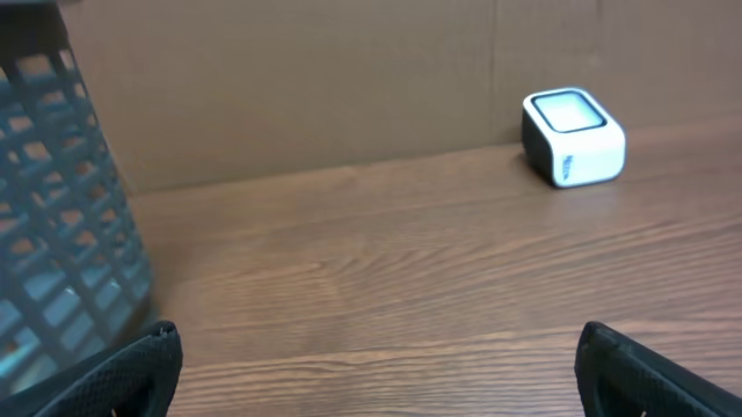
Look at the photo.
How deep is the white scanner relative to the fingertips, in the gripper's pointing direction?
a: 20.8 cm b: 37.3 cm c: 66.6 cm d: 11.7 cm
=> b
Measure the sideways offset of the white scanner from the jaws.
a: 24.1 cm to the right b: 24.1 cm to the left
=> a
